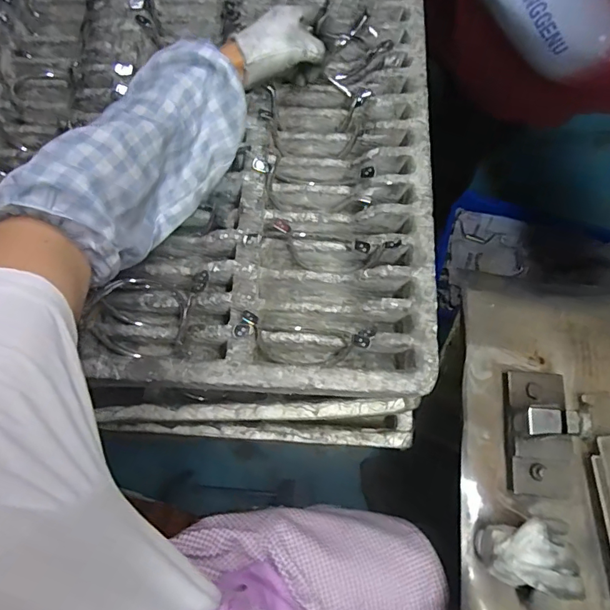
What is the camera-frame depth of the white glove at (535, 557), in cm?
48.2
